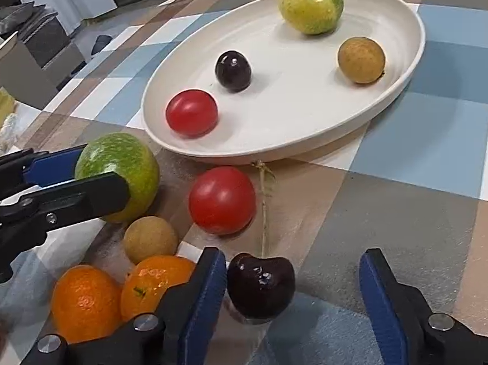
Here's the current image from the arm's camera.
Q1. Give me the width of the red tomato near column 221, row 197, please.
A1. 3.0 cm

Q2. The dark cherry near column 259, row 285 or the large green fruit near column 123, row 154: which one is farther away from the camera?
A2. The large green fruit

